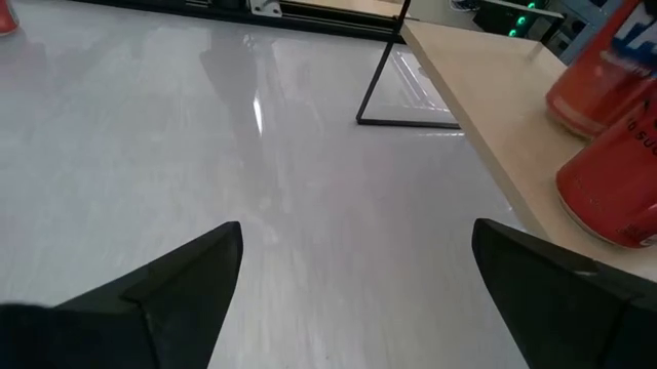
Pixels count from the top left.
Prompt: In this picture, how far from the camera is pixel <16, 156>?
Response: ~304 millimetres

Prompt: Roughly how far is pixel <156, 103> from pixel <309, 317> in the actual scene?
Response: ~299 millimetres

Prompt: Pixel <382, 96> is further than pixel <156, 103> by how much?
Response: ~125 millimetres

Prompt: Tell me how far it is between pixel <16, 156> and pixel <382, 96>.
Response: ~440 millimetres

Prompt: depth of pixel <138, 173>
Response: ~324 millimetres

